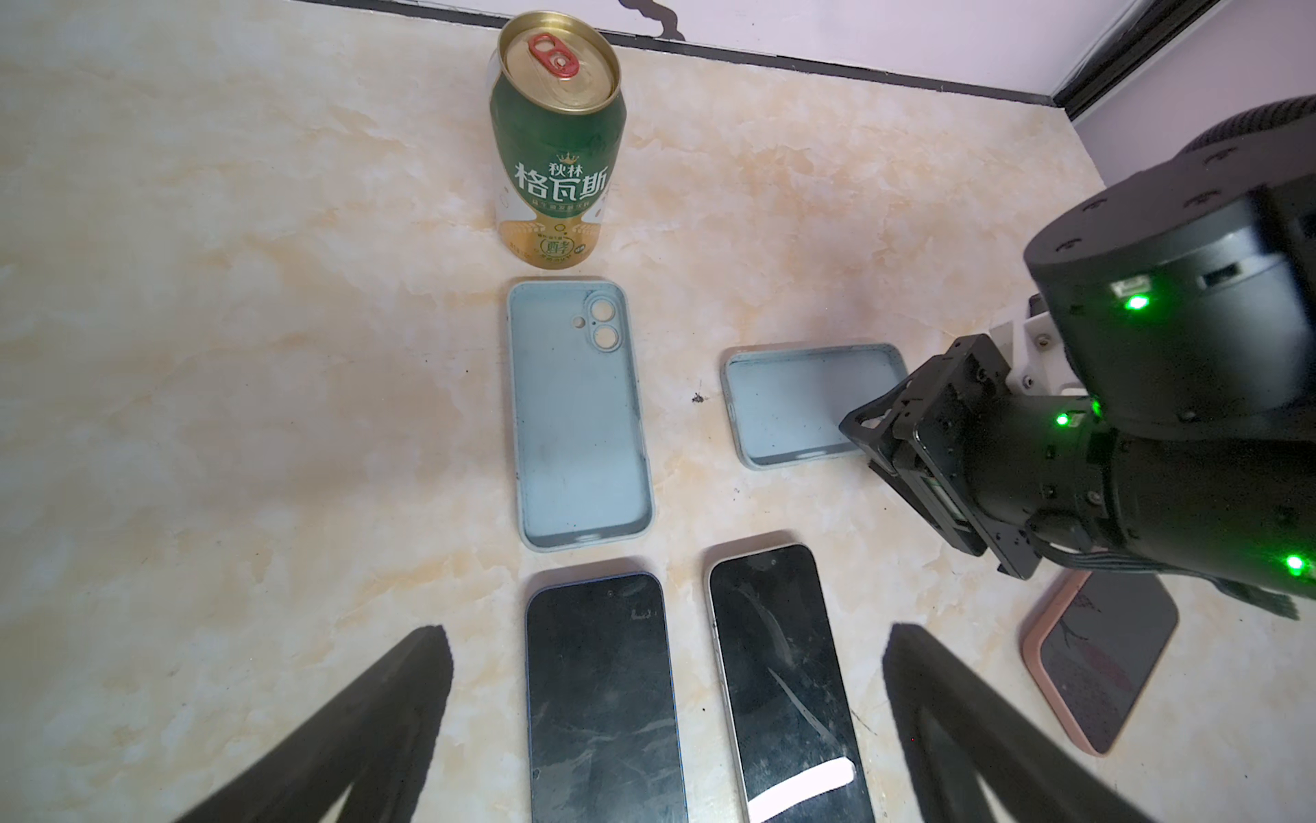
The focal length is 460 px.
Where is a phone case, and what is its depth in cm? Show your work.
Location: (578, 433)
Edge pixels: (571, 281), (587, 545)
Apparent span = √((587 - 571)² + (545 - 281)²) = 264 px
True span ≈ 15.1 cm
Depth = focal length × true span / apparent span = 460 × 15.1 / 264 = 26.3 cm
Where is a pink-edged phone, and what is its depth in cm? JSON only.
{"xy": [1099, 636], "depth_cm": 31.8}
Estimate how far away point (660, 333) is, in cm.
30.7
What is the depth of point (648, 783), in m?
0.219
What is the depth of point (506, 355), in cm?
27.3
